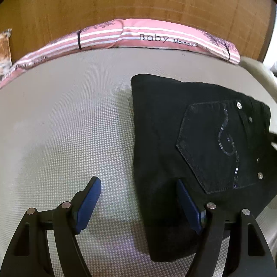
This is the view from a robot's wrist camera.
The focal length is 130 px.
the pink white-striped pillow at (x=158, y=37) distance from lens:
32.9 cm.
depth at the grey woven mat at (x=56, y=119):
18.3 cm.
the spot at pixel (x=63, y=56) or the spot at pixel (x=131, y=138) in front:
The spot at pixel (x=131, y=138).
nearer the camera, the spot at pixel (x=123, y=254) or the spot at pixel (x=131, y=133):
The spot at pixel (x=123, y=254).
